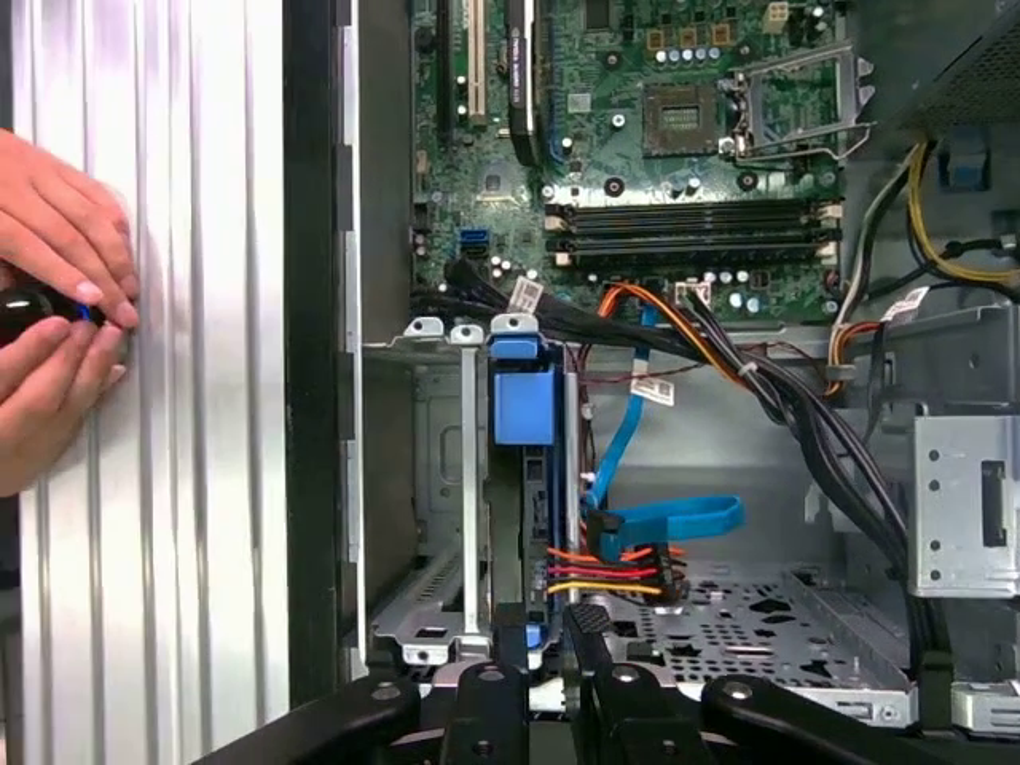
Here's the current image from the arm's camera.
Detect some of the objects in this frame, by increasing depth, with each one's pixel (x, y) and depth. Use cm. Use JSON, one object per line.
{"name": "silver metal bracket", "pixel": [965, 525], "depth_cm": 20.9}
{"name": "silver metal bracket", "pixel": [504, 324], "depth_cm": 23.3}
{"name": "silver metal bracket", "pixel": [469, 335], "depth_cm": 23.9}
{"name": "silver metal bracket", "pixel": [421, 327], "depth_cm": 24.5}
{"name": "silver metal bracket", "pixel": [418, 620], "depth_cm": 25.9}
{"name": "black ram slot", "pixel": [526, 113], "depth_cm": 30.7}
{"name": "yellow cable", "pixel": [917, 168], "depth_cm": 33.0}
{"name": "black ram slot", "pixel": [789, 247], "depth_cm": 33.0}
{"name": "black ram slot", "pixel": [776, 206], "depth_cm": 35.1}
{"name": "silver metal bracket", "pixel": [748, 83], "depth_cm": 35.5}
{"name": "black ram slot", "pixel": [633, 228], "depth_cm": 36.0}
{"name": "green motherboard", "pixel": [635, 177], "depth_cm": 36.8}
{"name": "black ram slot", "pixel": [443, 82], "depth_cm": 37.5}

